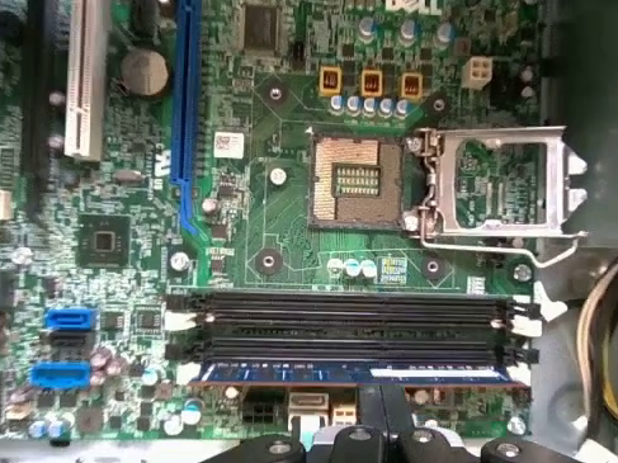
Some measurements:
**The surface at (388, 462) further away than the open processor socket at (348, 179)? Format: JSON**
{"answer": false}

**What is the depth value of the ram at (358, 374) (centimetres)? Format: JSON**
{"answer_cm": 20.8}

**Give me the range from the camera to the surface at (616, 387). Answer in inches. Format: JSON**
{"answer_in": 9.4}

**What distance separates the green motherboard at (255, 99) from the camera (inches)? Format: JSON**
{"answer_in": 9.0}

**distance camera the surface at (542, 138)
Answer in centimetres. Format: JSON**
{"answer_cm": 21.0}

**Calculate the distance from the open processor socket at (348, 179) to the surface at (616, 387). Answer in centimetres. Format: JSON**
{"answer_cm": 17.1}

